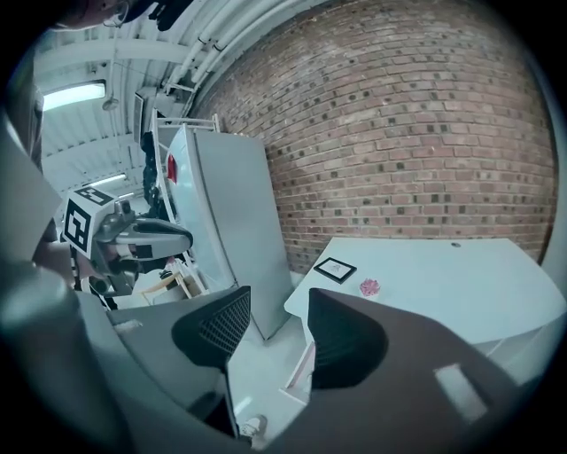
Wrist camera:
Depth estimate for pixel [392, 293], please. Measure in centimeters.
That's 34 cm.
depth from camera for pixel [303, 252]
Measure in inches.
Depth: 42 in.
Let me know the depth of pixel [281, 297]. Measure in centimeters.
It's about 103 cm away.
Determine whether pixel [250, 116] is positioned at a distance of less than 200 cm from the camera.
Yes
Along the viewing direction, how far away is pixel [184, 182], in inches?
I'd say 22 in.
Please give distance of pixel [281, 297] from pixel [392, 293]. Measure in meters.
The distance is about 0.88 m.
